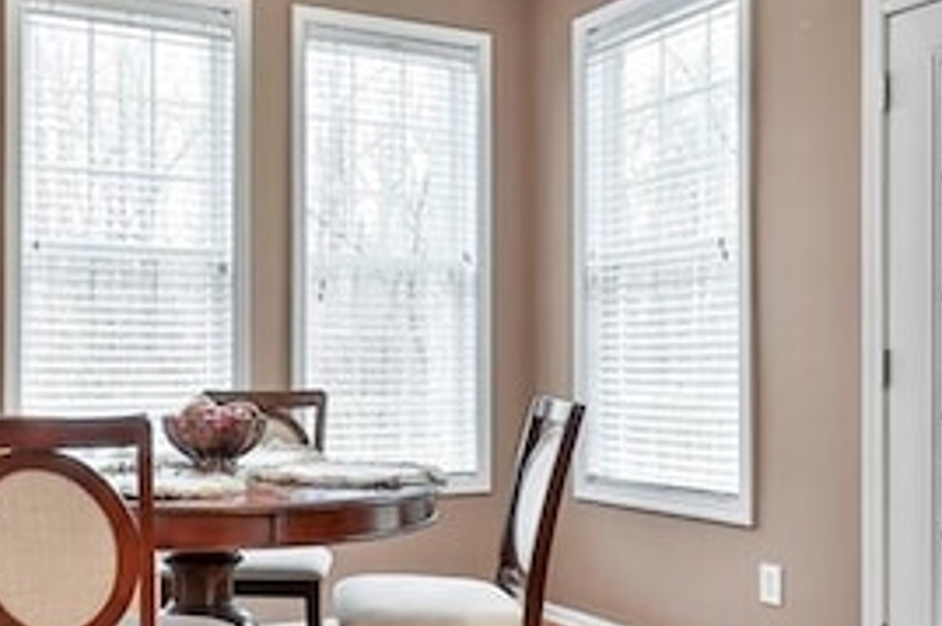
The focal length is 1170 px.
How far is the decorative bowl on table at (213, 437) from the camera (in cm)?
293.4
